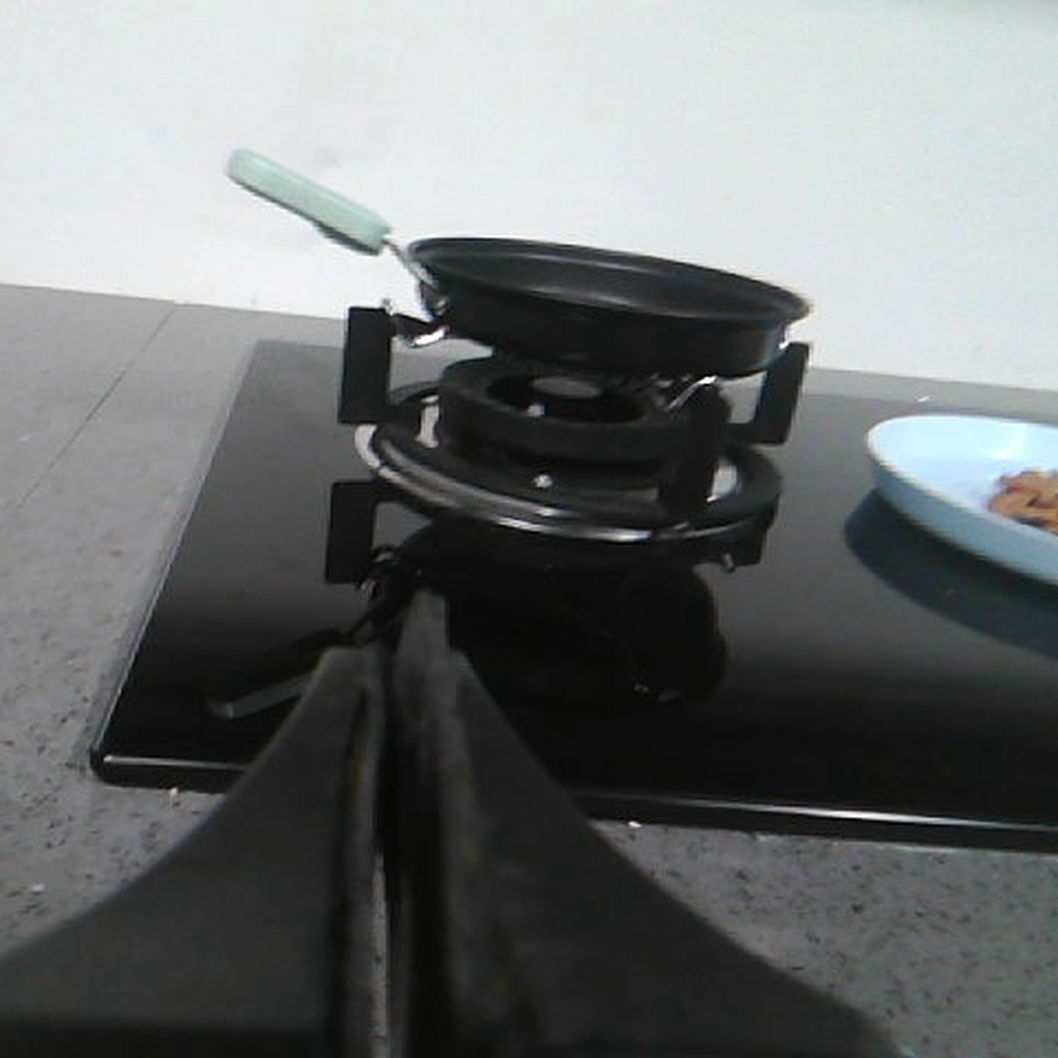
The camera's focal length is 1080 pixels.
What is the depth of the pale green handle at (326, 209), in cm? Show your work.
Real size ≈ 6.0 cm
Edge pixels: (230, 157), (385, 241)
Size in the image = √((385 - 230)² + (241 - 157)²) = 176 px
Distance from the camera = focal length × real size / size in the image = 1080 × 6.0 / 176 = 36.8 cm
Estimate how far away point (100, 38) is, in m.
0.66
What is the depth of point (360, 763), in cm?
9.8
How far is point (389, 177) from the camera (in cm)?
69.5
